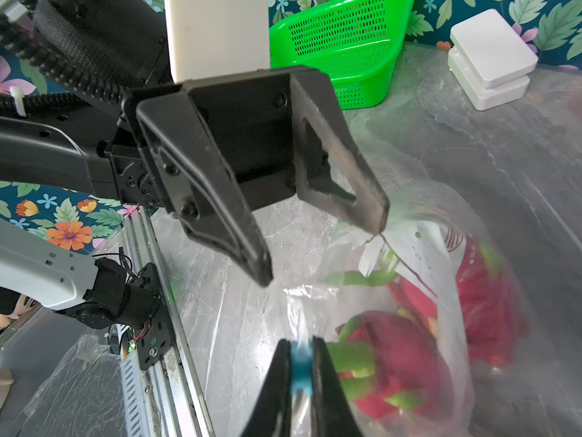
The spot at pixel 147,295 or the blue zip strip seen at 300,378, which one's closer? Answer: the blue zip strip seen at 300,378
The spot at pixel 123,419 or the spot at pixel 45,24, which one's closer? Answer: the spot at pixel 45,24
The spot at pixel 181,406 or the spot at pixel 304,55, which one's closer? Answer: the spot at pixel 181,406
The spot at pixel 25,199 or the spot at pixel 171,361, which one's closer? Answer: the spot at pixel 171,361
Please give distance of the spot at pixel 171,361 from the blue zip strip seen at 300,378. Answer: 44.8 cm
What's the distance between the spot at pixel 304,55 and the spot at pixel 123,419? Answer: 84.0 cm
